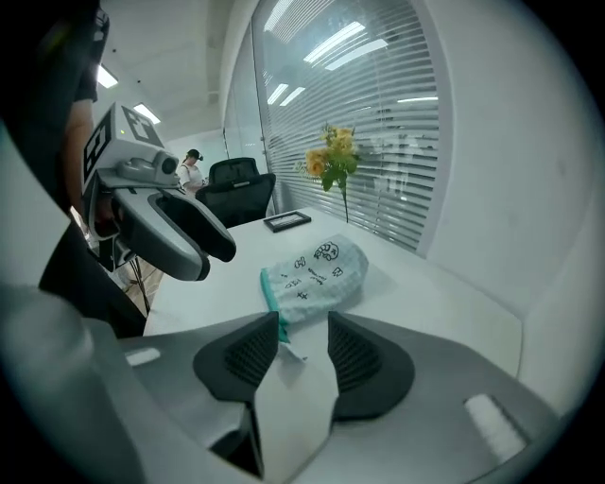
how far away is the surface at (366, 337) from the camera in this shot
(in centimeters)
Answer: Approximately 6.5 centimeters.
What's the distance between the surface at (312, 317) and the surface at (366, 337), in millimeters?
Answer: The distance is about 155 millimeters.
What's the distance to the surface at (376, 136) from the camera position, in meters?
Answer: 0.322 meters from the camera.
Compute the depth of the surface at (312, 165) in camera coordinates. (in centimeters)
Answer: 32.7 centimeters or so.
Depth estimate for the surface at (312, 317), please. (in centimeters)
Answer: The surface at (312, 317) sits about 20.4 centimeters away.
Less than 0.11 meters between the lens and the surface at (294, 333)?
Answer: No.
